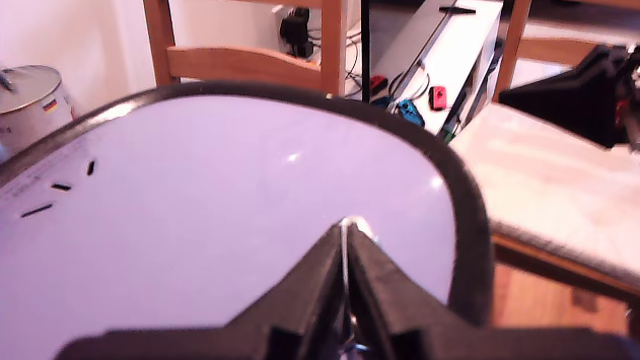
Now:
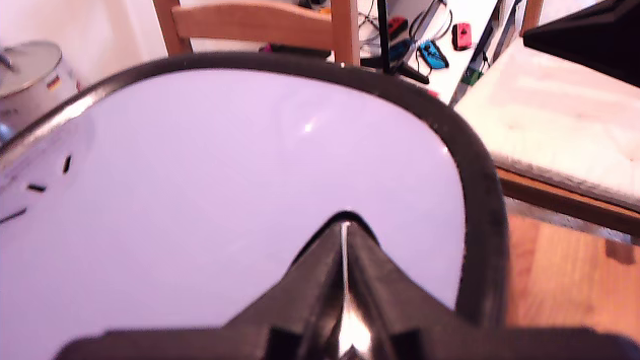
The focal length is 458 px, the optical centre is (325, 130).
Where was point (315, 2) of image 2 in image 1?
[302, 55]
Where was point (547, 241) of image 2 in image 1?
[517, 288]
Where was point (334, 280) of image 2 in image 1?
on the gripper
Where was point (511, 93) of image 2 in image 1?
[483, 154]
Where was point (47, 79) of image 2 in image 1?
[43, 102]
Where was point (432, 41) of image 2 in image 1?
[410, 100]
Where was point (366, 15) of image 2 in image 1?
[349, 71]
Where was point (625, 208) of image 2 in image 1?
[588, 269]
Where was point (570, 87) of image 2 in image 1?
[538, 152]
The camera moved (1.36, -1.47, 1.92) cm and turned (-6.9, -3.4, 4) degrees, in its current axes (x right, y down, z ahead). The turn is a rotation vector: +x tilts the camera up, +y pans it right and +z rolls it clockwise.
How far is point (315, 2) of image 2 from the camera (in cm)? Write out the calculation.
In image 1: (302, 55)
Lens distortion: small
Corrected for the turn = (302, 55) rotated by (6.9, 3.4, -4) degrees = (322, -2)
Disparity in x = 322 - 315 = 7 px, too small to triangulate
Estimated depth: about 101.8 cm
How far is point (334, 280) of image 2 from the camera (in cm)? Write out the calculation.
In image 1: it moves with the camera, so can't triangulate
Estimated depth: about 10.5 cm
